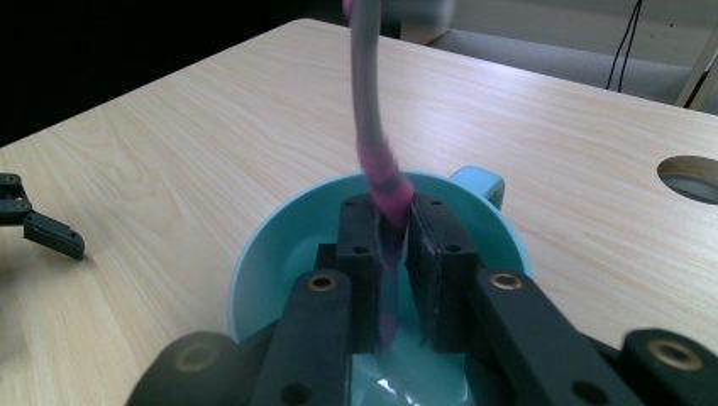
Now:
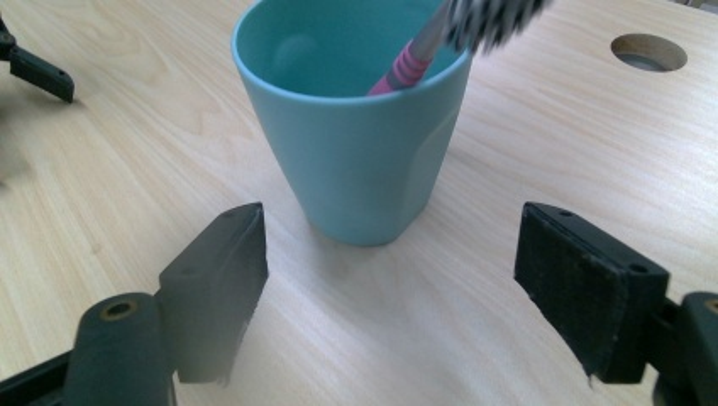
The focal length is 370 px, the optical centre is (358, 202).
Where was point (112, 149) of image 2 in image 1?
[115, 321]
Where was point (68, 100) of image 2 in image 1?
[79, 258]
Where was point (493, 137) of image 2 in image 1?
hidden
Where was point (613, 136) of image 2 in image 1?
[691, 298]
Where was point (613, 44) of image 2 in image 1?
[660, 168]
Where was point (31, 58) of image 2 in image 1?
[45, 222]
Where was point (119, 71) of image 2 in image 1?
[133, 219]
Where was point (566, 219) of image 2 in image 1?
on the gripper
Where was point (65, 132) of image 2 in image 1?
[70, 298]
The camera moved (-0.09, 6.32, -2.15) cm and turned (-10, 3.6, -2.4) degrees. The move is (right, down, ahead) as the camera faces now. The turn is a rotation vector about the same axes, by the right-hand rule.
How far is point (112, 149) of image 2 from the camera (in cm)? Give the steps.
In image 1: (115, 321)
Lens distortion: small
Corrected for the turn = (115, 321) rotated by (10, -3.6, 2.4) degrees = (87, 246)
Disparity in y = 246 - 149 = 97 px
Pixels from centre = 246 - 202 = 44 px
Depth = (focal length * move down - pixels from centre * move ahead) / disparity = (370 * 6.32 - 44 * (-2.15)) / 97 = (2338.4 - (-94.6)) / 97 = 2433 / 97 = 25.1 cm
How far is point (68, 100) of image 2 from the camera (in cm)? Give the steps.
In image 1: (79, 258)
Lens distortion: small
Corrected for the turn = (79, 258) rotated by (10, -3.6, 2.4) degrees = (42, 181)
Disparity in y = 181 - 100 = 81 px
Pixels from centre = 181 - 202 = -21 px
Depth = (focal length * move down - pixels from centre * move ahead) / disparity = (370 * 6.32 - (-21) * (-2.15)) / 81 = (2338.4 - 45.15) / 81 = 2293.25 / 81 = 28.3 cm
